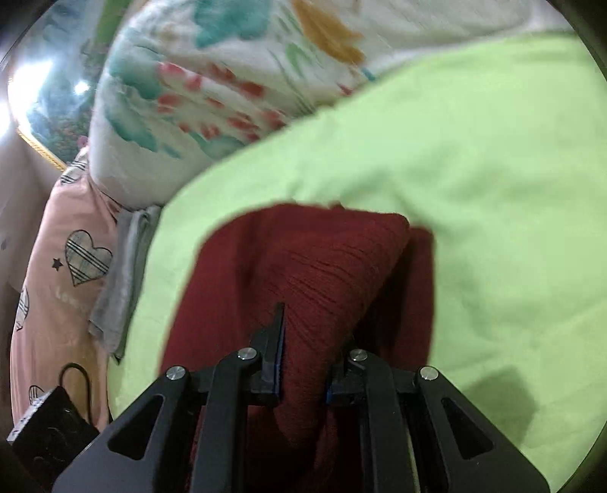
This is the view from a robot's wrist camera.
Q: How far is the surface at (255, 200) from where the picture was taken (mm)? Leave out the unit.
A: 287
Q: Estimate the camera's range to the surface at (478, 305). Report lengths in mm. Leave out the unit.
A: 95
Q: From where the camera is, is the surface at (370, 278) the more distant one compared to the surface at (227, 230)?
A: no
